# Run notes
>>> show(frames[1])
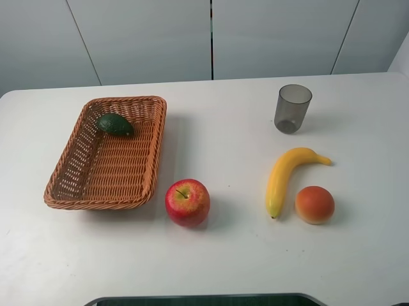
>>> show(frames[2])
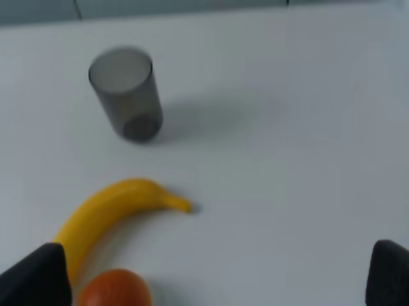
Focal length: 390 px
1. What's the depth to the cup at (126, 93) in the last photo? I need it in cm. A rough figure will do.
About 40 cm.
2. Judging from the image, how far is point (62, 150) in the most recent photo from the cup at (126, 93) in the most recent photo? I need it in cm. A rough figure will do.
About 14 cm.
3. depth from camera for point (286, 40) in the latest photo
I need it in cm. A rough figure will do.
About 58 cm.
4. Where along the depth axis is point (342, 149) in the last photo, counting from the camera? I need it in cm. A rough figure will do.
About 47 cm.
